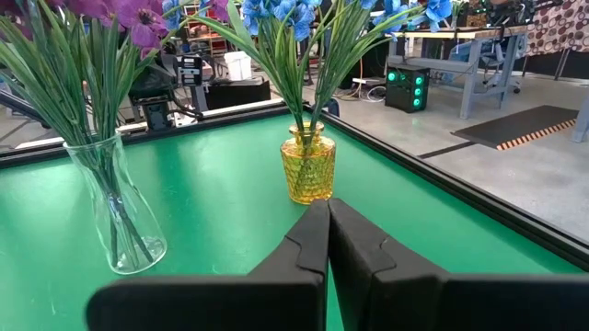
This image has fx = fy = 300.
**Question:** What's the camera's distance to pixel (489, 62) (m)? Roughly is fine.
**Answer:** Close to 3.16 m.

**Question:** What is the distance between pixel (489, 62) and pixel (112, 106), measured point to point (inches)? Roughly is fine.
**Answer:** Close to 150 in.

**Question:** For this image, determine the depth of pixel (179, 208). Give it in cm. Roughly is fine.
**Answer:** 41 cm.

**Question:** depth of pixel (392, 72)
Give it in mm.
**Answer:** 3442 mm or so.

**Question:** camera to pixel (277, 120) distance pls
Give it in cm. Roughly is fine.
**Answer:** Its depth is about 75 cm.

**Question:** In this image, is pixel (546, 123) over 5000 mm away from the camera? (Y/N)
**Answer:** N

